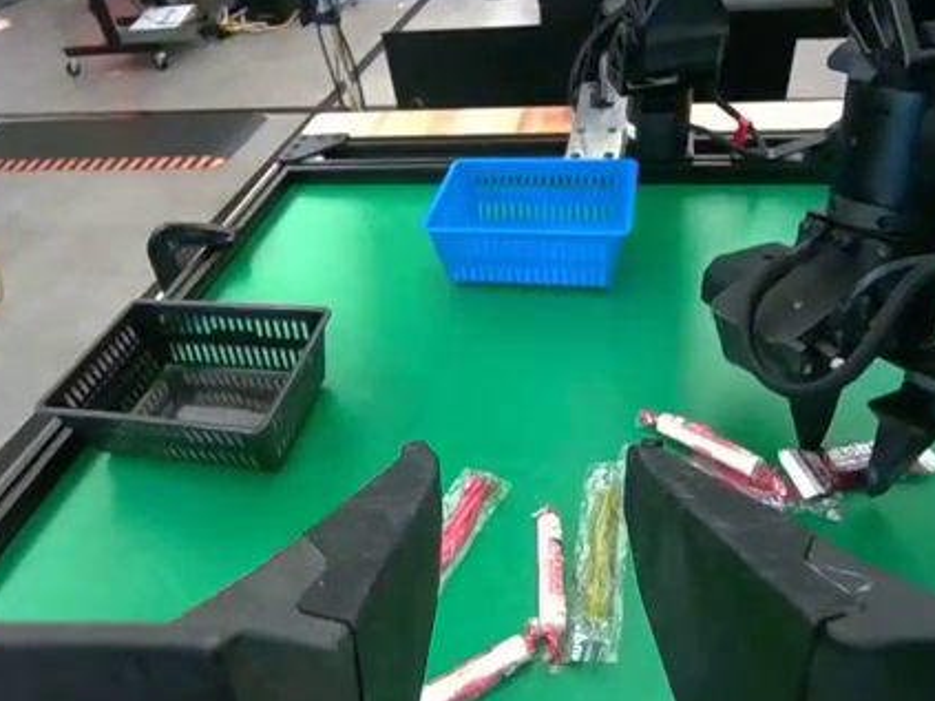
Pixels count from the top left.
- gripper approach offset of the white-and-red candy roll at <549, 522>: 0.226 m
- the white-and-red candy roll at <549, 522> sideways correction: Right 0.030 m
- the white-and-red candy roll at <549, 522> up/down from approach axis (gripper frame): Down 0.158 m
